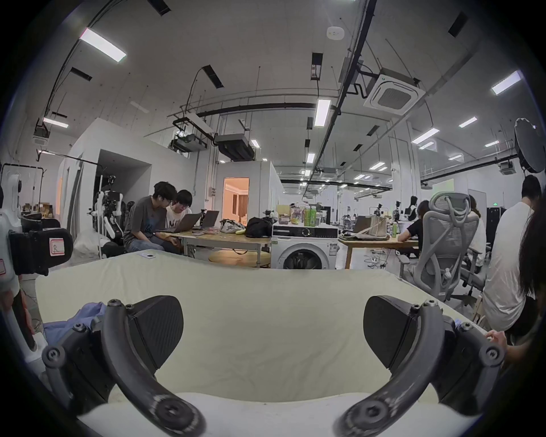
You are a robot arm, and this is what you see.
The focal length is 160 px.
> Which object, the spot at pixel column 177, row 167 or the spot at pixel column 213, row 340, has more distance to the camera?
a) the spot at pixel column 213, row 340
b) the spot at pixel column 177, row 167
b
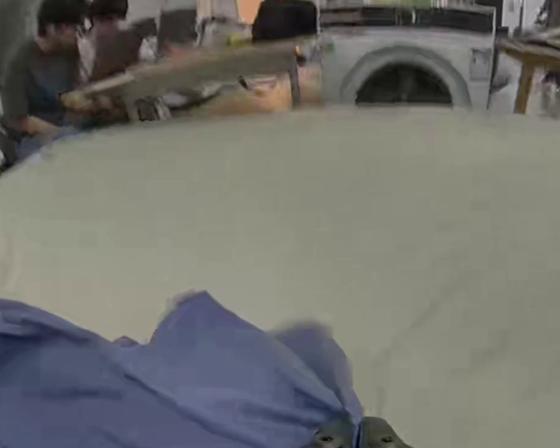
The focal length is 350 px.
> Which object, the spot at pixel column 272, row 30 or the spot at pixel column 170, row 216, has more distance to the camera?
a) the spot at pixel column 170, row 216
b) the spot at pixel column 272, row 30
b
